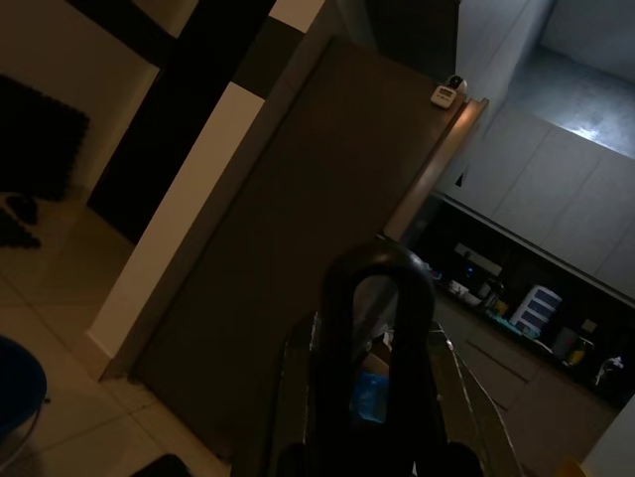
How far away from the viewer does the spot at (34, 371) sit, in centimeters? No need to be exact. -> About 83 centimeters
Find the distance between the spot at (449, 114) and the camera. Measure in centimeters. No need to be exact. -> About 116 centimeters
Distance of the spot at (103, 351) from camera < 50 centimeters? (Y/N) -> N
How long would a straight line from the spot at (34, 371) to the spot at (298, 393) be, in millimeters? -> About 987 millimeters
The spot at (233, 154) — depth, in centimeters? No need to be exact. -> About 121 centimeters
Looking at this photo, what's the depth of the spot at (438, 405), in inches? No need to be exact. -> About 3 inches
